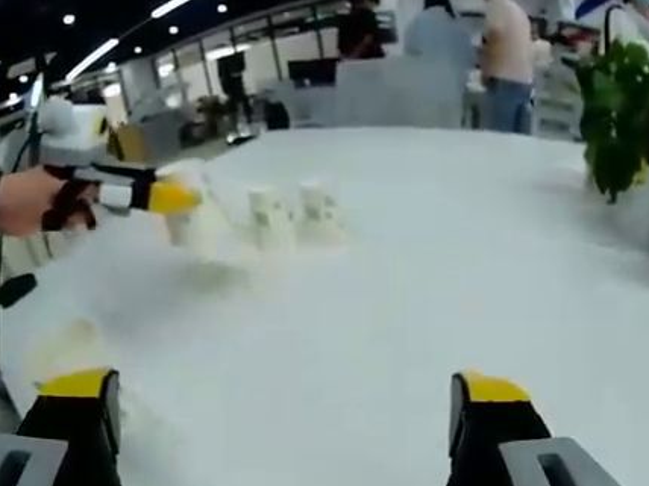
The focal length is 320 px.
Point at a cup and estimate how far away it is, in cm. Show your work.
Location: (273, 229)
Opposite edges: (269, 188), (275, 248)
Size in pixels = sqrt((275 - 269)**2 + (248 - 188)**2) = 60 px
Actual size ~ 8.7 cm
Distance = focal length * actual size / size in pixels = 320 * 8.7 / 60 = 46.4 cm
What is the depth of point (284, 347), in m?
0.294
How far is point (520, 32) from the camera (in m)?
1.379
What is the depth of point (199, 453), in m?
0.202
